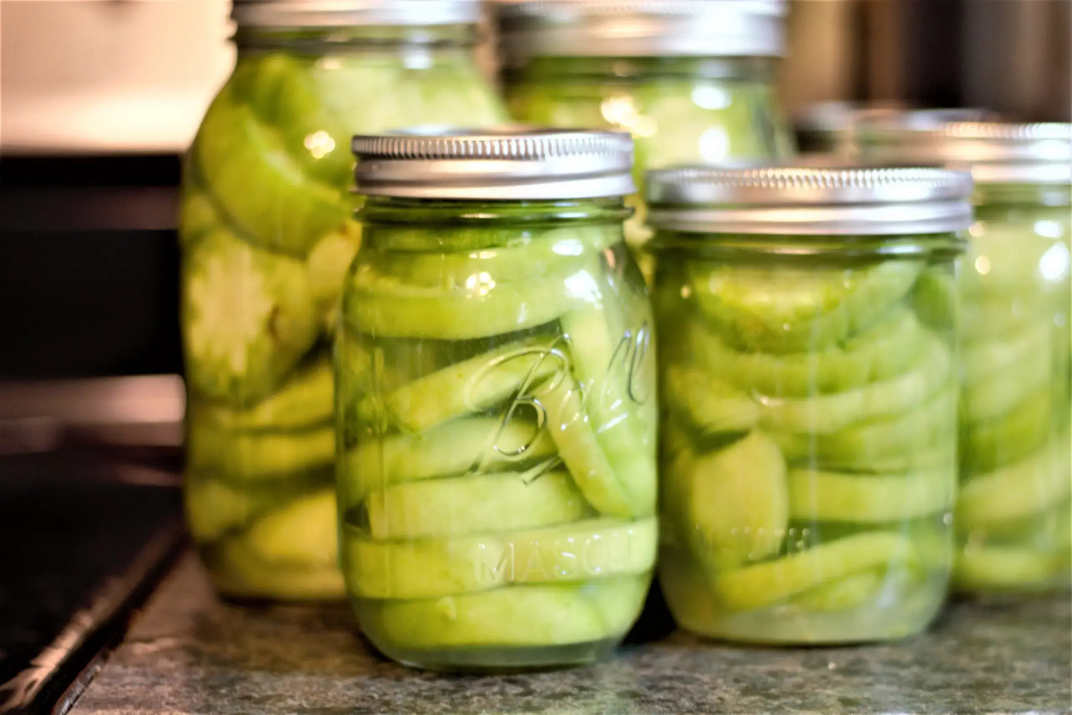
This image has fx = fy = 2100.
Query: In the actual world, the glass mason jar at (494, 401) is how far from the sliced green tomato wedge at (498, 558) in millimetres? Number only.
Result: 41
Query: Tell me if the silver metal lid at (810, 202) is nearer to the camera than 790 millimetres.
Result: Yes
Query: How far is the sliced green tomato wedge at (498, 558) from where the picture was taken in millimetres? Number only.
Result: 538
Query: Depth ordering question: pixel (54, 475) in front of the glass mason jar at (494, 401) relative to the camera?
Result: No
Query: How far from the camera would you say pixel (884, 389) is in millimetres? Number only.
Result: 559
